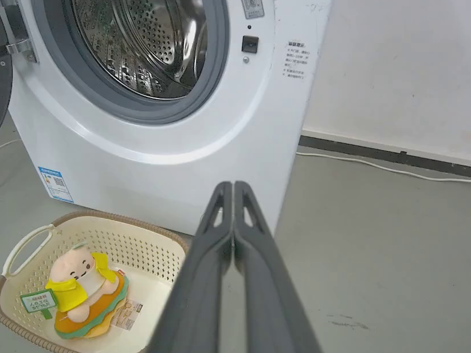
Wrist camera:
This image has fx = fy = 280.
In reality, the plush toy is 5 inches wide.
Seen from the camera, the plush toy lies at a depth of 19 inches.
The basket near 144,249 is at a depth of 23 inches.
